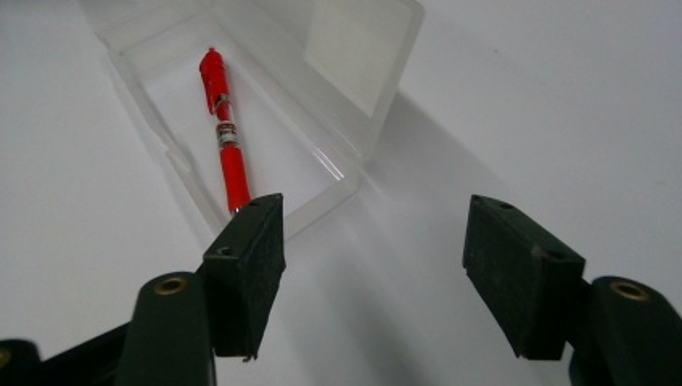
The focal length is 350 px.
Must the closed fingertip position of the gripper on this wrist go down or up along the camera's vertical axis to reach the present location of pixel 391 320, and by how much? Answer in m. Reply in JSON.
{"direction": "down", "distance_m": 0.045}

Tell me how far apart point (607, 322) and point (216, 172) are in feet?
0.589

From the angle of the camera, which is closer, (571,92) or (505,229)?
(505,229)

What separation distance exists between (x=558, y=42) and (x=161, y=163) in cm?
25.2

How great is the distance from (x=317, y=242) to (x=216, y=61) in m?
0.139

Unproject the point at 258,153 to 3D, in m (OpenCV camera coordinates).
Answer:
(-0.046, -0.023, 0.197)

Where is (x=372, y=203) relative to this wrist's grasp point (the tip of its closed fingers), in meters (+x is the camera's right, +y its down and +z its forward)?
(0.007, -0.004, 0.062)

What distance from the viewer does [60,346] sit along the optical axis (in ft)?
0.509

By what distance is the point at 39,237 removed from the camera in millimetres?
185

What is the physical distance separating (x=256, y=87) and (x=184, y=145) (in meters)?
0.058

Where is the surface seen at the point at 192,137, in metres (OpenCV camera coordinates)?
(-0.088, -0.034, 0.209)

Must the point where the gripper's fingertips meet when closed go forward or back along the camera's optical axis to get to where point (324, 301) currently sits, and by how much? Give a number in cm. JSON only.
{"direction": "forward", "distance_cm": 4.1}

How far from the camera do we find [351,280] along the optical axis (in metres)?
0.157

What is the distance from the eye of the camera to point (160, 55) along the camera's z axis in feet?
0.822

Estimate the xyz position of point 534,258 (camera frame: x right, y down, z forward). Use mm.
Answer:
(40, 13, 71)

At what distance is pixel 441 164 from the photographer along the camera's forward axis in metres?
0.181

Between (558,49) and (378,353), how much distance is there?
8.19 inches

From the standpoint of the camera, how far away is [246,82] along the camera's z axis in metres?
0.227

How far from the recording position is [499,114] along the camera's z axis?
0.194 m

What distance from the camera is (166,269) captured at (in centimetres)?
16.8

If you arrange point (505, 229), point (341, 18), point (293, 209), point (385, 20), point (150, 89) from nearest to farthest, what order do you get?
point (505, 229), point (385, 20), point (341, 18), point (293, 209), point (150, 89)

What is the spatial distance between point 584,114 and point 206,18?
265 mm

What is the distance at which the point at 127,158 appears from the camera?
0.206 metres

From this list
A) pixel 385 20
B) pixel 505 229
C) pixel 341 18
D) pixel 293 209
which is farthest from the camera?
pixel 293 209

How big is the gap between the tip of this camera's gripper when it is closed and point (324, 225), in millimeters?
62

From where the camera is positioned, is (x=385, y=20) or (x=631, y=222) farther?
(x=631, y=222)

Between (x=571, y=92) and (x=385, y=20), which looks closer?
(x=385, y=20)
